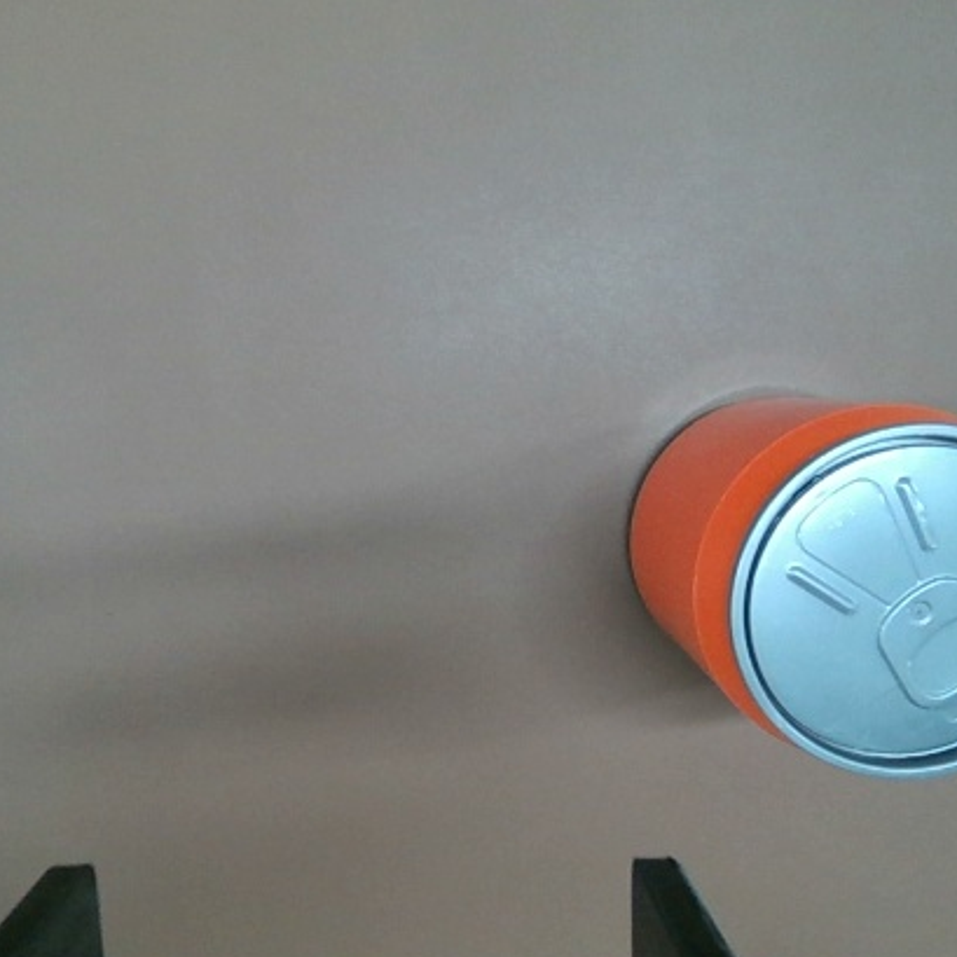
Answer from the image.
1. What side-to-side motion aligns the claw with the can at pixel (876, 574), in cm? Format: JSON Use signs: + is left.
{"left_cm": -21.8}
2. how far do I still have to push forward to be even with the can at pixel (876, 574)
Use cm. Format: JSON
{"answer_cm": 24.9}
